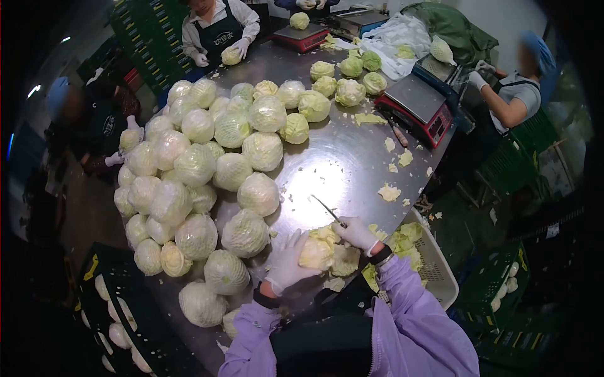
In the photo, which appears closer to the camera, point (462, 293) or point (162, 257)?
point (162, 257)

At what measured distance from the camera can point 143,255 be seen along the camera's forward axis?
449 mm

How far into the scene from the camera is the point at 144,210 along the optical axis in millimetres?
465

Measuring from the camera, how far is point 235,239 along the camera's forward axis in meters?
0.466

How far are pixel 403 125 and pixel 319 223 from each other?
55.2 cm

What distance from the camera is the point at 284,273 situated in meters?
0.396

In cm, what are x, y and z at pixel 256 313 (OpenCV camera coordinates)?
(-10.0, 26.4, 32.9)

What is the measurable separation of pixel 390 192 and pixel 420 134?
0.307 m

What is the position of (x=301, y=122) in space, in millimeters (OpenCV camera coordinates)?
(-9, -213, 623)

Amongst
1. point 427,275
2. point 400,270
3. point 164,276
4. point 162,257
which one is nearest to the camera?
point 400,270

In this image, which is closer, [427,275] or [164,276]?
[164,276]

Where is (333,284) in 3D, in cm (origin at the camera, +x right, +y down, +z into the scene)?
(8.4, 28.8, 50.7)

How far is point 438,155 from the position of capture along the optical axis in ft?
2.226

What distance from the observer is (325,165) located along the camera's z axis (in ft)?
2.186

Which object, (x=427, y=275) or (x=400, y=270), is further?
(x=427, y=275)

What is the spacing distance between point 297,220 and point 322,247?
16.3 centimetres

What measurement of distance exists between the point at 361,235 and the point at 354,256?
124 millimetres

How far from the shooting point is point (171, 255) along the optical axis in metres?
0.463

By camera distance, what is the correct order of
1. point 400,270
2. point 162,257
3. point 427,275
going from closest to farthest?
point 400,270, point 162,257, point 427,275

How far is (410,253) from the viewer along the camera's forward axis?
847 millimetres

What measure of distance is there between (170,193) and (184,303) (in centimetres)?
31.1

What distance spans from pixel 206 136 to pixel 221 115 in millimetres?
93

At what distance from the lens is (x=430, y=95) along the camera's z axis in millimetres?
677
